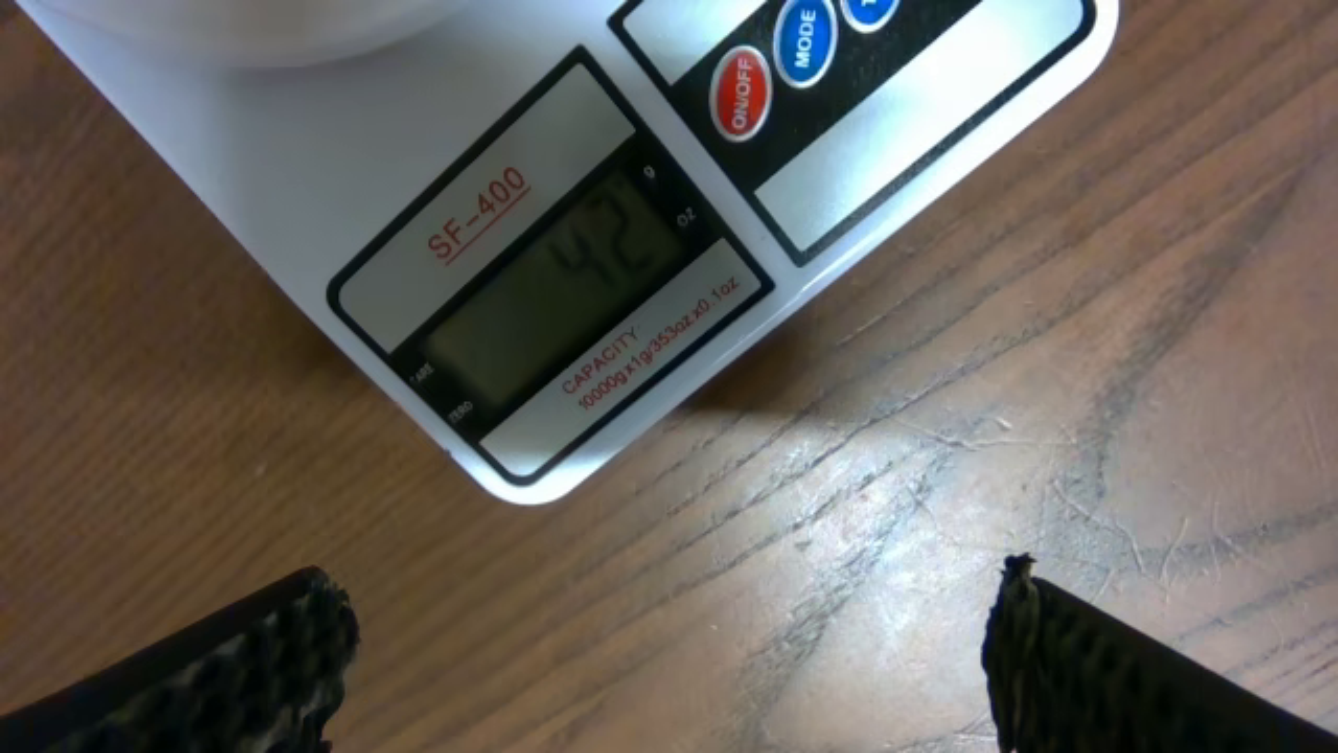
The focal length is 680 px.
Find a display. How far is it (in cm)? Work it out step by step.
Location: (569, 285)
Opposite edges: (460, 381), (655, 210)
Size in pixels = sqrt((655 - 460)^2 + (381 - 210)^2) = 259 px
True size ≈ 5.1 cm
Distance from the camera = focal length * true size / size in pixels = 680 * 5.1 / 259 = 13.4 cm
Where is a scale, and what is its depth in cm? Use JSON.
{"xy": [550, 195], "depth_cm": 12.4}
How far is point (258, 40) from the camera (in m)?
0.113
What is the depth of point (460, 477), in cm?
15.9
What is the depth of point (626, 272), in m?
0.129
